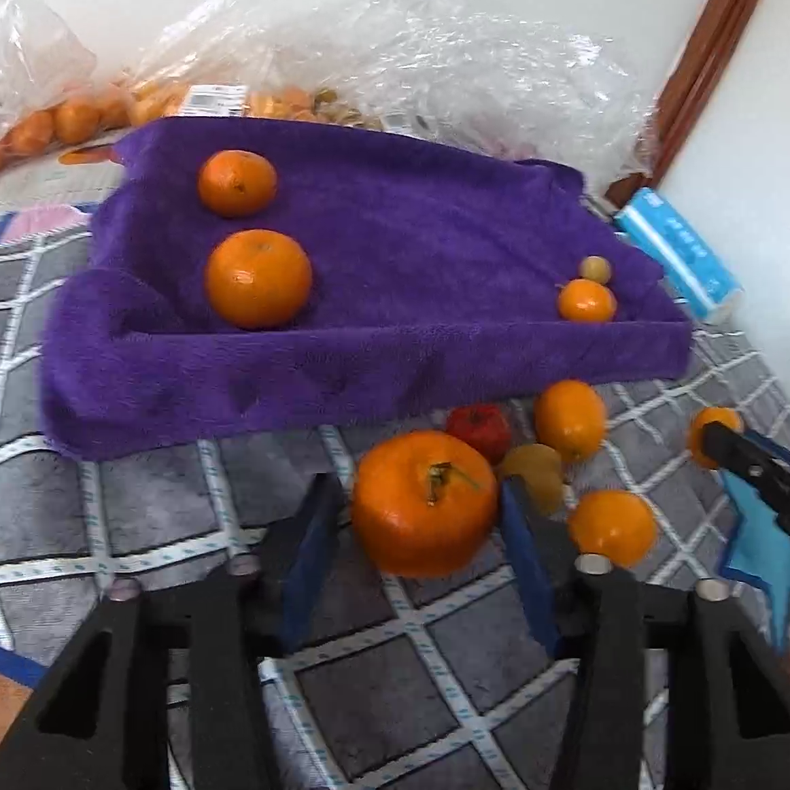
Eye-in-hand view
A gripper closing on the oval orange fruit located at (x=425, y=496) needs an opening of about 38 millimeters.
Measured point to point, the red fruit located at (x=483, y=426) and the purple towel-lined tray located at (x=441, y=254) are 130 millimeters apart.
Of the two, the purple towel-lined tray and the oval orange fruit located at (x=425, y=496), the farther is the purple towel-lined tray.
